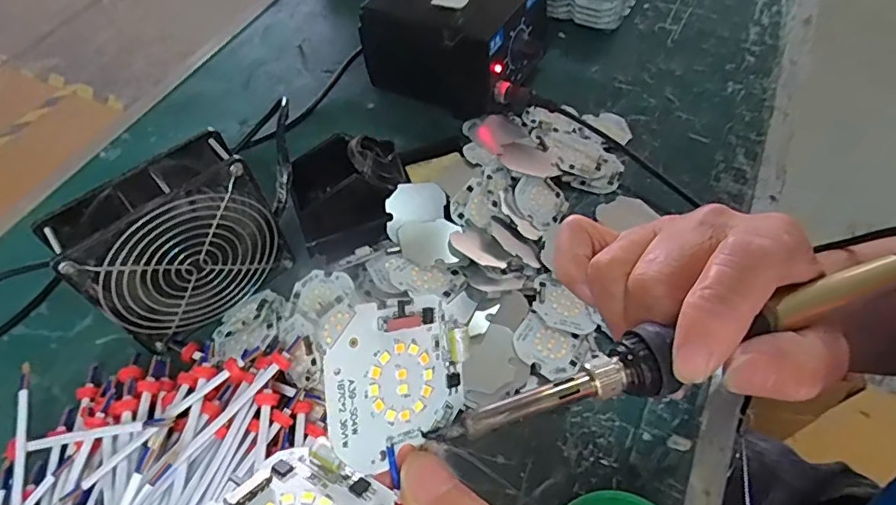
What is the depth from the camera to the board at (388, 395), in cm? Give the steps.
Edges: (370, 302), (370, 475)
True size across the view ≈ 5.0 cm
Size in pixels = 475 − 302 = 173 px
Focal length ≈ 540 px
Depth = focal length × true size ÷ size in pixels = 540 × 5.0 ÷ 173 = 15.6 cm
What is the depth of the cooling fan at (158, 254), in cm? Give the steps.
Edges: (59, 278), (252, 172)
True size across the view ≈ 14.9 cm
Size in pixels = √((252 − 59)² + (278 − 172)²) = 220 px
Depth = focal length × true size ÷ size in pixels = 540 × 14.9 ÷ 220 = 36.6 cm
